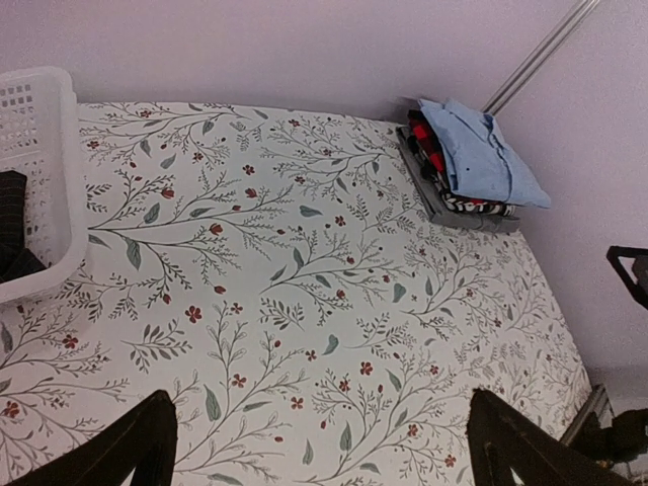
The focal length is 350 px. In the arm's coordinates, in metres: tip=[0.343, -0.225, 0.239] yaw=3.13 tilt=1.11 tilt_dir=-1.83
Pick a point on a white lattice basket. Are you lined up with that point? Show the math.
White lattice basket: pixel (38, 120)
Going straight down, the gripper lands at: (209, 429)
Error right in the image ≈ -0.272 m
Error up in the image ≈ 0.270 m
Image right, in the arm's axes = (cos(yaw), sin(yaw)) = (cos(3.13), sin(3.13)) = (-1.000, 0.012)
Image up, in the arm's axes = (-sin(yaw), cos(yaw)) = (-0.012, -1.000)
Move = error right · image right + error up · image up = -0.272 · (-1.000, 0.012) + 0.270 · (-0.012, -1.000) = (0.269, -0.273) m
Goal = tip + move = (0.343, -0.225) + (0.269, -0.273) = (0.612, -0.498) m
Distance to move = √(0.269² + (-0.273)²) = 0.383 m
Lined up (within 0.02 m)? 0.383 ≥ 0.02, so no
